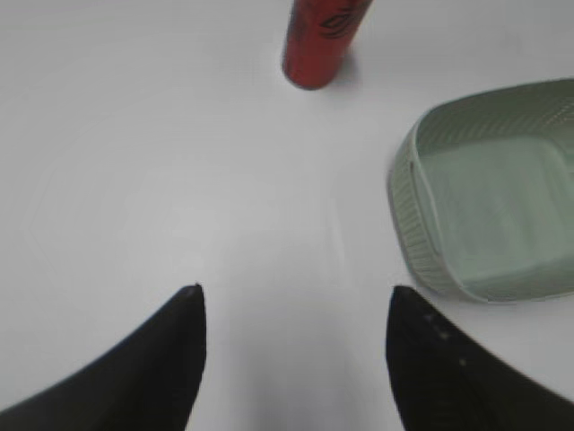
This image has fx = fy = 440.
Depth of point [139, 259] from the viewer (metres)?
0.350 m
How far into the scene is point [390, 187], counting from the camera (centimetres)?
38.9 cm
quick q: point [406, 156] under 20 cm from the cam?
nope
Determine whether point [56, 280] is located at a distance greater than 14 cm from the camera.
yep
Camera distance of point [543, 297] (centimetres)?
29.8 cm
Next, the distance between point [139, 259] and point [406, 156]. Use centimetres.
22.0 cm
